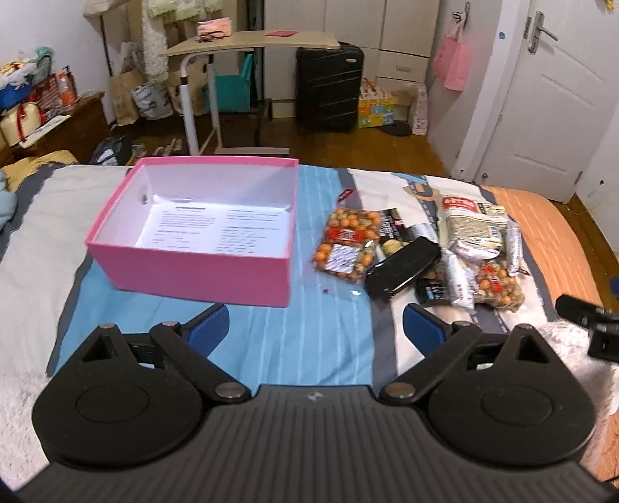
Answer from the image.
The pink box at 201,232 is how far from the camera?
Approx. 474 mm.
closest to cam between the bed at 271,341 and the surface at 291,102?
The bed at 271,341.
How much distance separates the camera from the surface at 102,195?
Approx. 543 mm.
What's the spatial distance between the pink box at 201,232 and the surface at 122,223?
Approx. 143 mm.
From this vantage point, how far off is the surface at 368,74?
Approx. 1599 mm.
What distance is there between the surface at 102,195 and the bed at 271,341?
Approx. 537 mm.
